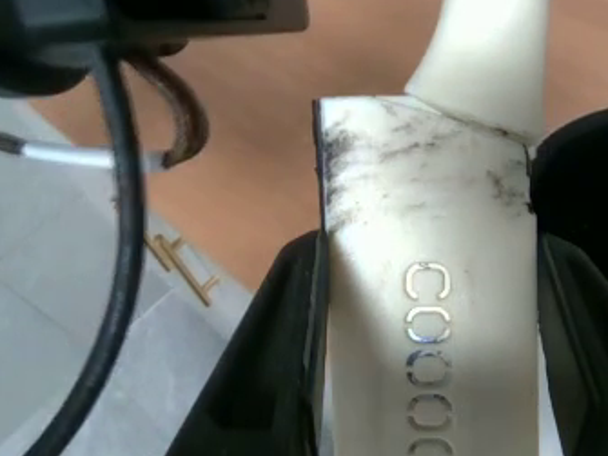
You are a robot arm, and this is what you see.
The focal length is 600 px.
Prompt: Which has the larger distance to the camera, the spot at pixel (229, 182) or the spot at pixel (189, 367)?
Response: The spot at pixel (189, 367).

Prompt: Tell me the distance from the viewpoint to the spot at pixel (372, 49). Roughly is fine. Say it as you would aloud.
Response: Sixty-seven centimetres.

Prompt: When you look at this picture and think about how far things are from the camera, which would you say is nearer, the spot at pixel (367, 48) or the spot at pixel (296, 184)?
Response: The spot at pixel (296, 184).

Prompt: How far is the spot at pixel (205, 69) from where the picture was taken? Roughly is fine. Say it as you would aloud.
Response: Seventy-one centimetres.

Prompt: Depth to the spot at pixel (561, 22), please. Roughly is fine. Say it as you would aloud.
Response: Sixty-four centimetres.

